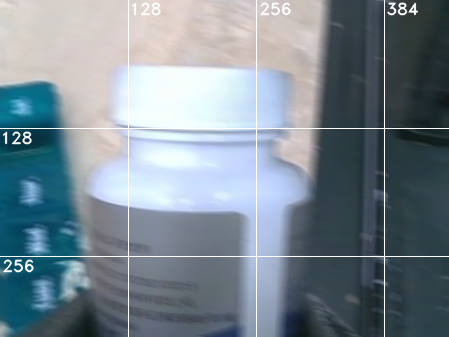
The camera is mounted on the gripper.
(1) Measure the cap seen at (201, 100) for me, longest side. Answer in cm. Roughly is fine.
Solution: 4 cm
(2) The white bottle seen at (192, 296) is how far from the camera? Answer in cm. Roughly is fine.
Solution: 11 cm
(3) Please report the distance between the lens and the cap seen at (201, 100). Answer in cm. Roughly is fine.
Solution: 10 cm
